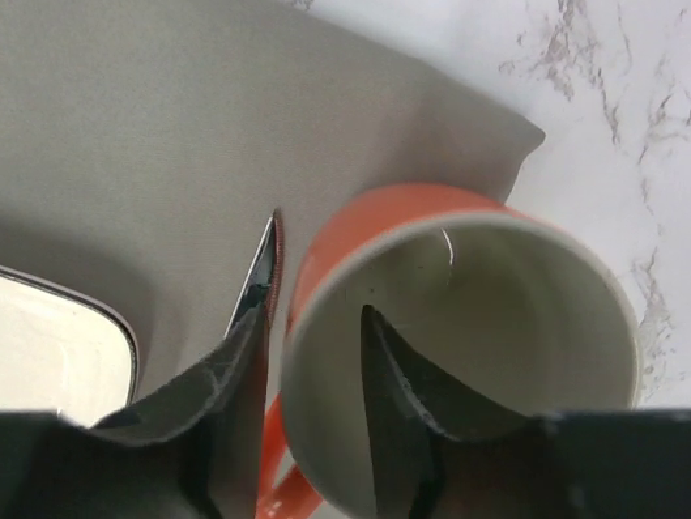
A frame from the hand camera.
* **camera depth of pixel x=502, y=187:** 8.4 inches.
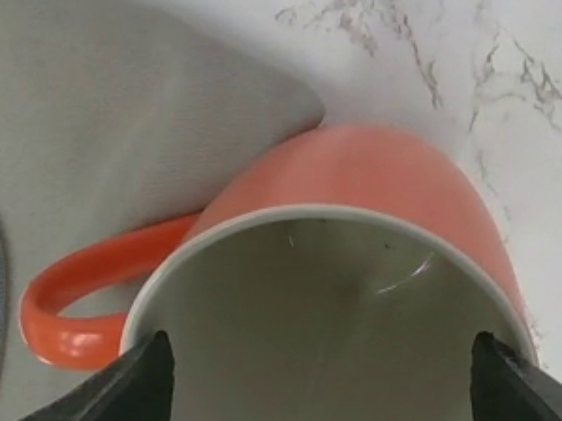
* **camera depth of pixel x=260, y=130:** 8.8 inches.
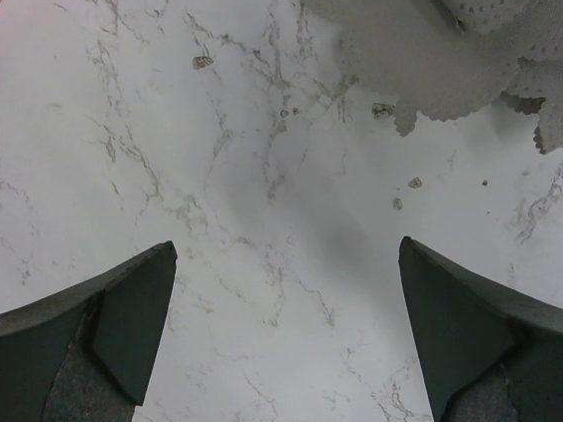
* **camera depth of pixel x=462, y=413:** 3.8 inches.
